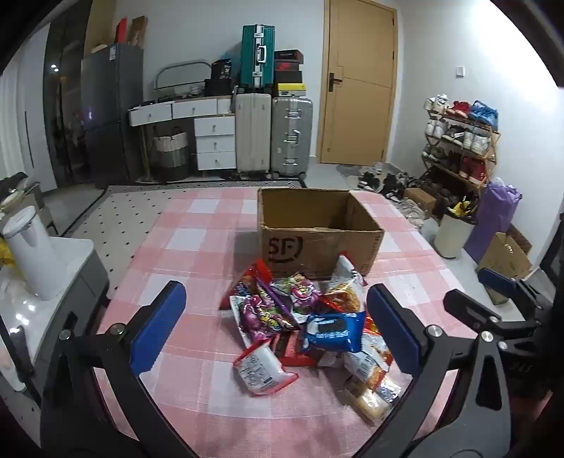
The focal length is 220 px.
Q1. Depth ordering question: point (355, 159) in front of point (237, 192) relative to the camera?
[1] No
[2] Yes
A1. [1]

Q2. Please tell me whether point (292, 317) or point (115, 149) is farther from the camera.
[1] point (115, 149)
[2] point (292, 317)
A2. [1]

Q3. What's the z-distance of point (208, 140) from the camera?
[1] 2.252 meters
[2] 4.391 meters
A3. [1]

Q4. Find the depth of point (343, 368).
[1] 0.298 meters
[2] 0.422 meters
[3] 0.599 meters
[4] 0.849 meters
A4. [1]

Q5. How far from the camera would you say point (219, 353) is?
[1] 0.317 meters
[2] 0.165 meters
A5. [1]

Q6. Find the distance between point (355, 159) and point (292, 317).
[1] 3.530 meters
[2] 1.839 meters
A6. [1]

